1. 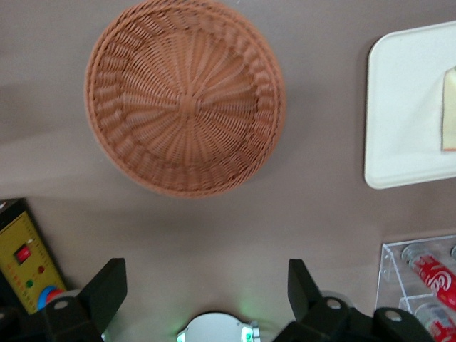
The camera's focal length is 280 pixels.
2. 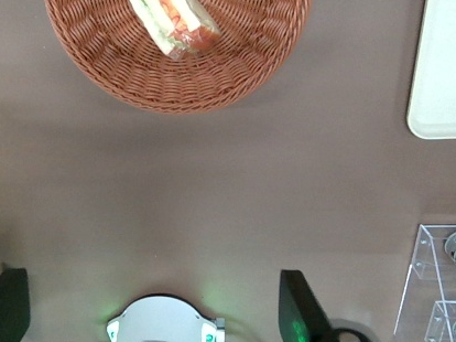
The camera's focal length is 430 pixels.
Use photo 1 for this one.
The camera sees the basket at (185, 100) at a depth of 17.4 inches.
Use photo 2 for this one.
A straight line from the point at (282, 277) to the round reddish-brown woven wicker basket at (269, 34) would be 15.8 inches long.
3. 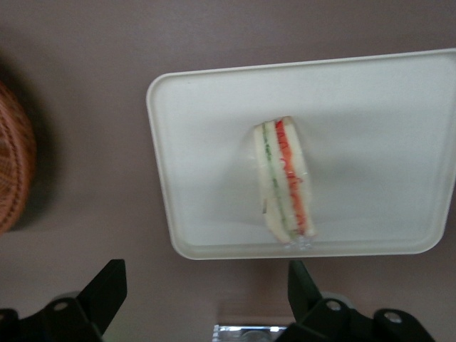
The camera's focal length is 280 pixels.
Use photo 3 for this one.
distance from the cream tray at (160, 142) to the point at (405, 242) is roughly 14.6 inches
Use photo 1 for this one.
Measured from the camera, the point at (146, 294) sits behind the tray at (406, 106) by 6.9 inches.
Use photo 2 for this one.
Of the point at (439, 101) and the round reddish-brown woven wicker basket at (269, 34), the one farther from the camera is the point at (439, 101).
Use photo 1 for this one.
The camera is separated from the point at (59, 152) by 19.2 inches.
